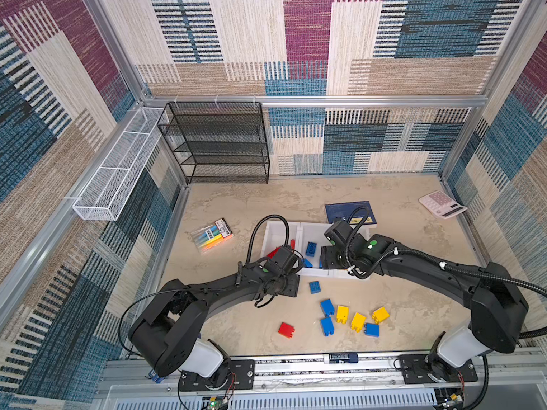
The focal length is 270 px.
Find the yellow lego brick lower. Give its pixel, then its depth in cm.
(358, 321), 81.6 cm
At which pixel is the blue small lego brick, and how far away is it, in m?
(315, 286), 0.890 m
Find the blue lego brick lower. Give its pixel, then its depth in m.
(328, 328), 0.807 m
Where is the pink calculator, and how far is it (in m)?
(445, 207), 1.088 m
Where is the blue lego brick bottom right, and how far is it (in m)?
(373, 330), 0.817 m
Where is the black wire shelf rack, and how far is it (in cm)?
(210, 141), 111.2 cm
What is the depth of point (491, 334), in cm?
45.5
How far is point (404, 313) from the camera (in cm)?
85.4
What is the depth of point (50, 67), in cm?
61.3
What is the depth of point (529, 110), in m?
0.786
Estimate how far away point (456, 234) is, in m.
1.039
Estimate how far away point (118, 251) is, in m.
0.829
